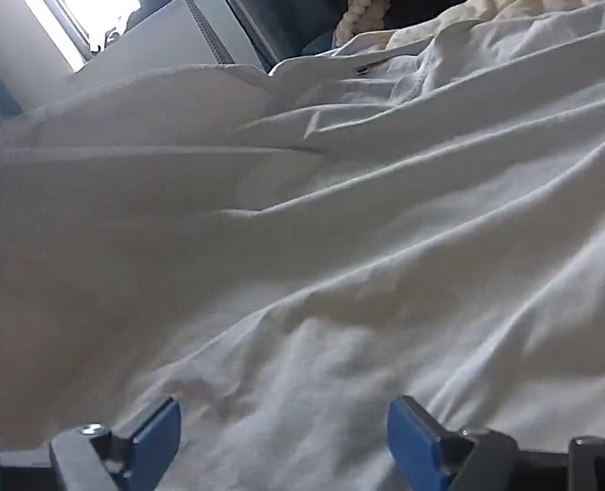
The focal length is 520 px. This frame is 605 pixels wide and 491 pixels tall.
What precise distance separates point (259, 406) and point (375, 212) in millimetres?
119

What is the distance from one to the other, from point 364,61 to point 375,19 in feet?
2.656

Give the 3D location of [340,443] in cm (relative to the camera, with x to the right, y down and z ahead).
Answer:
(1.3, 6.3, 15.8)

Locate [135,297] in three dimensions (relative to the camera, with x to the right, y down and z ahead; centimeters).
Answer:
(-10.0, 3.0, 30.3)

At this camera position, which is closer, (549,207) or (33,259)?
(549,207)

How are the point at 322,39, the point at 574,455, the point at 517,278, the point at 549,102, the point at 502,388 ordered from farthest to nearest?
the point at 322,39 > the point at 549,102 > the point at 517,278 > the point at 502,388 > the point at 574,455

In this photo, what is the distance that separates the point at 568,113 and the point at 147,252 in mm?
250

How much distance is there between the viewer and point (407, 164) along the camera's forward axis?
267 mm

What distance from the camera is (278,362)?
0.663 ft

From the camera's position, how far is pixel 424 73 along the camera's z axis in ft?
1.294

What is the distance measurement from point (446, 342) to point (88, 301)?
8.55 inches

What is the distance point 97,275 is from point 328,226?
143 millimetres

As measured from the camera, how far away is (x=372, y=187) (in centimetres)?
27.1

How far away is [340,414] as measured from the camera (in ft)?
0.550

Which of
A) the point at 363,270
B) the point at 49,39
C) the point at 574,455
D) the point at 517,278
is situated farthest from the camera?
the point at 49,39

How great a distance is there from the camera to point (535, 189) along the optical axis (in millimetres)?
197

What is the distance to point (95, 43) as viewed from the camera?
1714mm

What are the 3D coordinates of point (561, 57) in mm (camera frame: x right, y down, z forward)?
(153, -113, 269)

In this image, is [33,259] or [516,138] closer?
[516,138]

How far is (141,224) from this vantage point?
0.313m

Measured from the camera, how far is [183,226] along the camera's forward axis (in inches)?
12.32

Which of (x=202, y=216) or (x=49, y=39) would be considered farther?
(x=49, y=39)

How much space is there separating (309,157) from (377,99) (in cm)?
12.3
